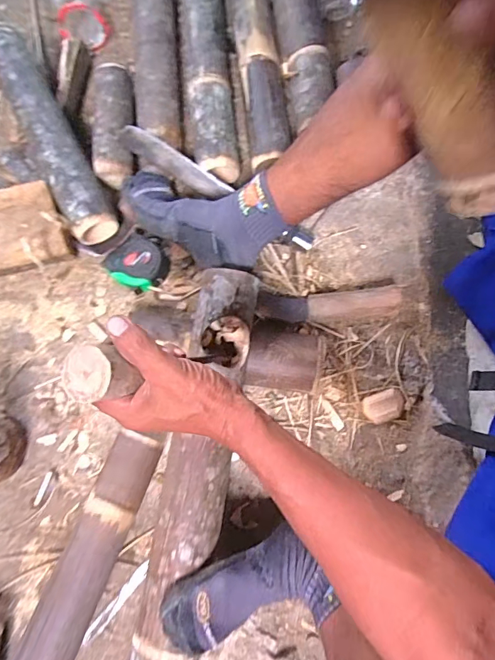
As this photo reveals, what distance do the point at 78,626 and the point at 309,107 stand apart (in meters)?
0.74

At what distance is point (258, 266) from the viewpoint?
0.64 m

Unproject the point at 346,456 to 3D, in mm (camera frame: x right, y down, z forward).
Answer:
(141, 180, 602)

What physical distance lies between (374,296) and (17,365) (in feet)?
1.72

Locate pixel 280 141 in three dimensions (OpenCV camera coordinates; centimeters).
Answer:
(4.9, -27.7, 61.4)

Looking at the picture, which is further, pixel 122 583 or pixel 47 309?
pixel 47 309

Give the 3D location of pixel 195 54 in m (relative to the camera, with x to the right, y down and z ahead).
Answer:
(-0.080, -0.421, 0.635)

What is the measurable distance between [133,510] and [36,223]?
1.366 feet

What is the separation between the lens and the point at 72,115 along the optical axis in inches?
26.37

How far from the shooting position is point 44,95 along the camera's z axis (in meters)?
0.61

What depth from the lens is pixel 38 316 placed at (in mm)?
630

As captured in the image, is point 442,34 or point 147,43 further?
point 147,43

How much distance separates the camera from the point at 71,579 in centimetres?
48.9

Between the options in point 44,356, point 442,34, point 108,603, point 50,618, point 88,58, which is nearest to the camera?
point 442,34

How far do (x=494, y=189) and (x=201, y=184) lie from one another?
1.408 feet

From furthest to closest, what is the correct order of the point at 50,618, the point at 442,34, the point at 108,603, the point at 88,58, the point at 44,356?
the point at 88,58 → the point at 44,356 → the point at 108,603 → the point at 50,618 → the point at 442,34

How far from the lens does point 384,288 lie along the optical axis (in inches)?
23.39

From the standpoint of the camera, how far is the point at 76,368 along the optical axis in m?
0.31

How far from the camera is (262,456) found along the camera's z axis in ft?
1.05

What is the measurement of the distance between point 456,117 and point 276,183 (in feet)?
0.83

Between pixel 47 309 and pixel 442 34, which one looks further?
pixel 47 309

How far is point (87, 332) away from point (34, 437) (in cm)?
16.3

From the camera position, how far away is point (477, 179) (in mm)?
292
